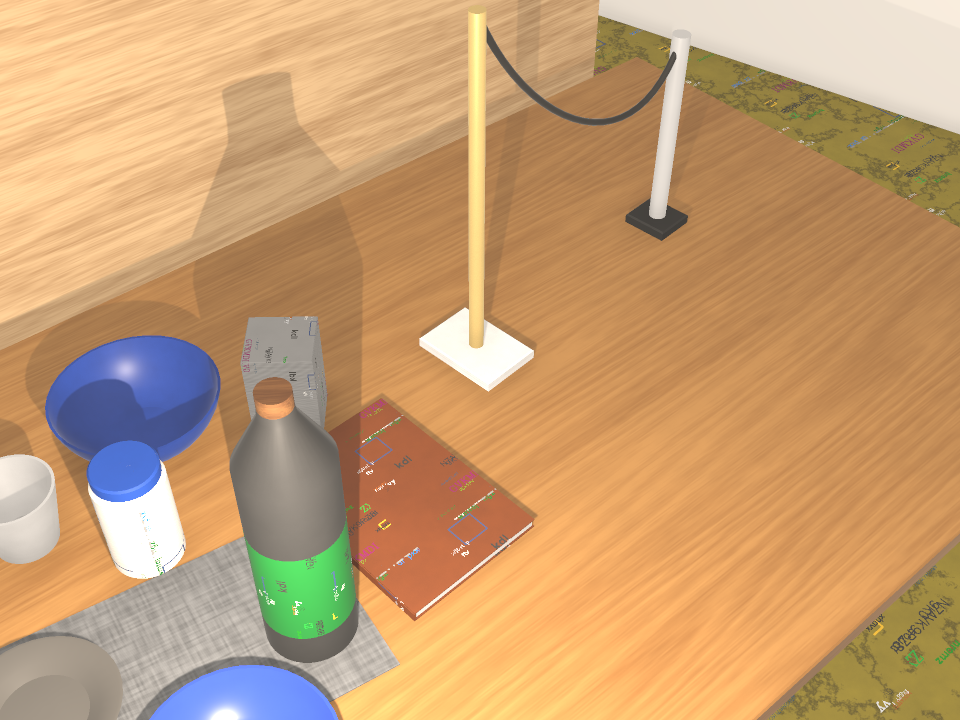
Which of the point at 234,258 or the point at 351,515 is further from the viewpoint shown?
the point at 234,258

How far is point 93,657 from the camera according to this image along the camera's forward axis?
1042mm

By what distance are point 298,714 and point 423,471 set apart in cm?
30.2

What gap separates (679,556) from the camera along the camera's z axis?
1.146 metres

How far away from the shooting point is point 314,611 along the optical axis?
1.003 metres

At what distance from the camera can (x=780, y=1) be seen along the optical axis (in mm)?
3100

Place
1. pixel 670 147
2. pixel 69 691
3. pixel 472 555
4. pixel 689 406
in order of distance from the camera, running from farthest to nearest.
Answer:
pixel 670 147 → pixel 689 406 → pixel 472 555 → pixel 69 691

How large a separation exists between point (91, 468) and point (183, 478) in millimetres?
173

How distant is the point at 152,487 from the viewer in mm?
1051

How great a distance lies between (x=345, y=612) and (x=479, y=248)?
42.2 centimetres

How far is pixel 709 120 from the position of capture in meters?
1.731

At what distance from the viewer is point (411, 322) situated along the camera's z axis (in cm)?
139.8

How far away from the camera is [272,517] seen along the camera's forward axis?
2.984 ft

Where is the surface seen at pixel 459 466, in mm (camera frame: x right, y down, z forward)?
(-22, 113, 1215)

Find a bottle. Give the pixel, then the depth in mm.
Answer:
[295, 527], 919 mm

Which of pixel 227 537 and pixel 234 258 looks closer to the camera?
pixel 227 537

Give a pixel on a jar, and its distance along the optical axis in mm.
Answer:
(136, 509), 1047 mm

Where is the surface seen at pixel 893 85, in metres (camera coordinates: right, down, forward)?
(1.097, -0.728, 3.043)

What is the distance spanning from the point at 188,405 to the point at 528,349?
0.392 m
